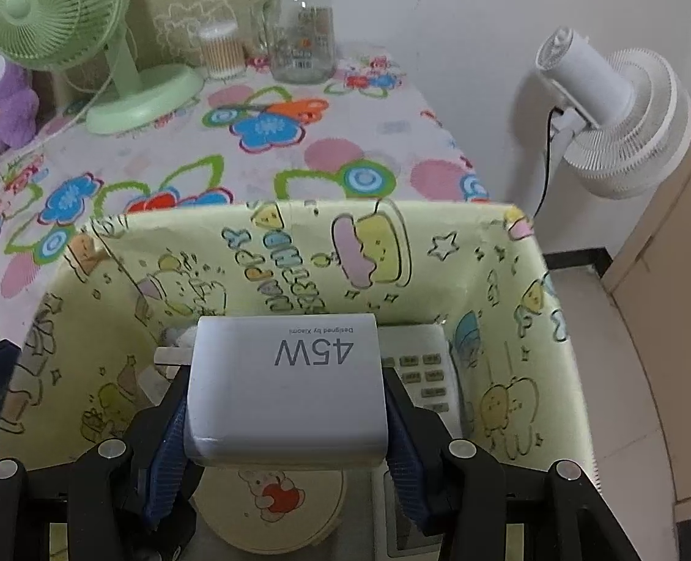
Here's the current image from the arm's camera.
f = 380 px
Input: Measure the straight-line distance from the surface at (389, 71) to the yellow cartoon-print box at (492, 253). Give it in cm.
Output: Somewhere around 38.7 cm.
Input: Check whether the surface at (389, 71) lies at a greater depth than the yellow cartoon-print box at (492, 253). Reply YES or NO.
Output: YES
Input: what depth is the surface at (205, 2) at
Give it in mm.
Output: About 407 mm from the camera.
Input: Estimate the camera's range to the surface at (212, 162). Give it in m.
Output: Its depth is about 0.321 m.
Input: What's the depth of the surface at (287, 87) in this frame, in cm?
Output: Maybe 41.1 cm.
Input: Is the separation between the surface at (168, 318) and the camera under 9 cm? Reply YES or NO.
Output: NO
